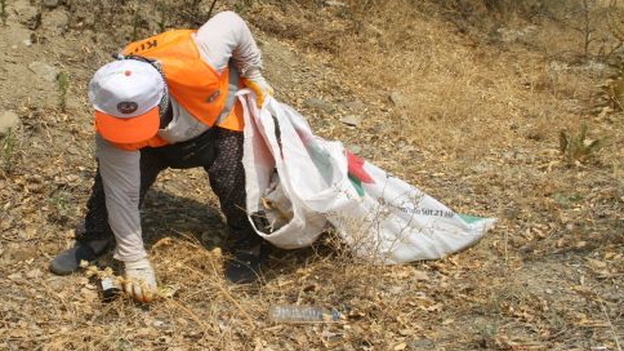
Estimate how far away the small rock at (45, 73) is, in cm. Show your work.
Opposite edges: (28, 64), (57, 76)
Actual size ≈ 17.1 cm
Size in the image = √((57 − 28)² + (76 − 64)²) = 31 px
Focal length ≈ 750 px
Depth = focal length × actual size ÷ size in the image = 750 × 17.1 ÷ 31 = 413.7 cm
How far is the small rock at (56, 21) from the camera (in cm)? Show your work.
Opposite edges: (41, 21), (69, 21)
Actual size ≈ 16.0 cm
Size in the image = 69 − 41 = 28 px
Depth = focal length × actual size ÷ size in the image = 750 × 16.0 ÷ 28 = 428.6 cm
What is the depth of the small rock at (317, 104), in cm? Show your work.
Opposite edges: (304, 100), (334, 110)
Actual size ≈ 21.0 cm
Size in the image = √((334 − 304)² + (110 − 100)²) = 32 px
Depth = focal length × actual size ÷ size in the image = 750 × 21.0 ÷ 32 = 492.2 cm
